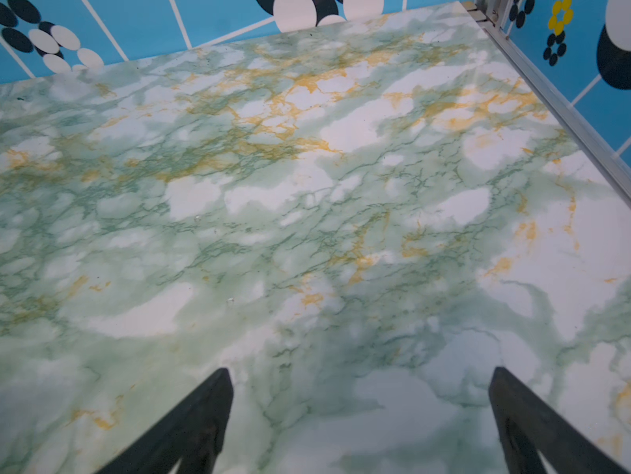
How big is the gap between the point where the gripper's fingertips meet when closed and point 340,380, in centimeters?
5.2

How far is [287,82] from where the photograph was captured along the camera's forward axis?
0.923 ft

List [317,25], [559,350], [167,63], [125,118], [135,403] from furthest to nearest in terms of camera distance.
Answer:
[317,25] → [167,63] → [125,118] → [135,403] → [559,350]

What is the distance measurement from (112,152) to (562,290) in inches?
14.43

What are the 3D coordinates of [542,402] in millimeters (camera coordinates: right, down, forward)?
(66, 45, 69)

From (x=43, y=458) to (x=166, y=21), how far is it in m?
0.410

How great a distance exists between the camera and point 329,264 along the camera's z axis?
175 mm

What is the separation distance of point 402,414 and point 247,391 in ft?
0.268

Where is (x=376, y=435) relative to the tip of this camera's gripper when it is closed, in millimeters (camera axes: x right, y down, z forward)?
(15, 41, 33)

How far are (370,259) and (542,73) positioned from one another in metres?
0.342

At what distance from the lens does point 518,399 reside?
71 mm

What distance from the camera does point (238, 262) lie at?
18.8 cm

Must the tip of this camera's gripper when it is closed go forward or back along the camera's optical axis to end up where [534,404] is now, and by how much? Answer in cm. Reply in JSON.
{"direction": "back", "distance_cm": 2.7}

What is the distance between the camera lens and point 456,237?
0.166 metres

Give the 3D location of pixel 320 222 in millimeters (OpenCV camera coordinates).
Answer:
(6, -10, 191)

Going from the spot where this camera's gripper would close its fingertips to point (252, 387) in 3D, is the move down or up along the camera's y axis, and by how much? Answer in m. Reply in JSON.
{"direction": "down", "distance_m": 0.026}

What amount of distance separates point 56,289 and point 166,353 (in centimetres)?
9.7

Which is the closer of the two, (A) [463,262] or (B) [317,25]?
(A) [463,262]

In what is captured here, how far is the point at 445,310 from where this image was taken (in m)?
0.147

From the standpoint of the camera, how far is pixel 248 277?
0.595 ft

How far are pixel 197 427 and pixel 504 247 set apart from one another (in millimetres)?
178

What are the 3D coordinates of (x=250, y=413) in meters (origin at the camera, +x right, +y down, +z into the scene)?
(-0.032, 0.085, 0.144)

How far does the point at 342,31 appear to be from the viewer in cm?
31.7

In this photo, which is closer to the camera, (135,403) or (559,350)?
(559,350)

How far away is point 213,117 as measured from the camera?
27.0 centimetres

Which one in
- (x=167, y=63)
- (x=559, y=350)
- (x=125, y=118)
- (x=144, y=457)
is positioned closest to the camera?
(x=144, y=457)

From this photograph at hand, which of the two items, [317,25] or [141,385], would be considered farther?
[317,25]
